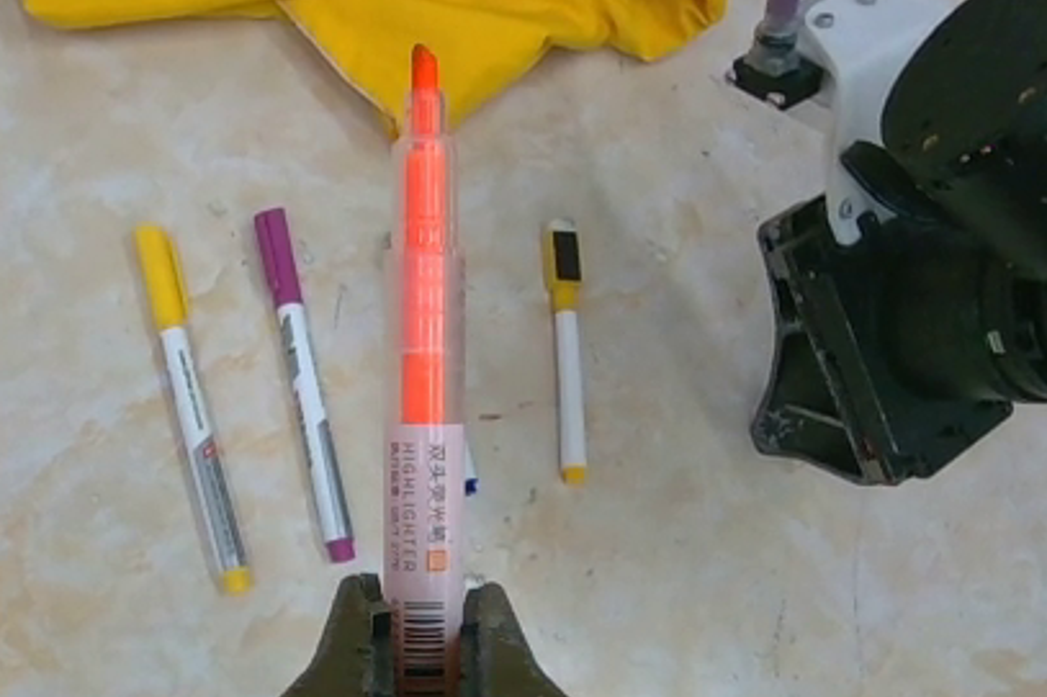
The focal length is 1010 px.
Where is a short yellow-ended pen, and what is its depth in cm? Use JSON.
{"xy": [158, 261], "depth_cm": 37.1}
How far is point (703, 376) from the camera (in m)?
0.432
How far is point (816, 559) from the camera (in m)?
0.423
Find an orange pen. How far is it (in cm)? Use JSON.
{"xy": [428, 420], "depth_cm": 11.8}
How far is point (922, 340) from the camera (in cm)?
30.5
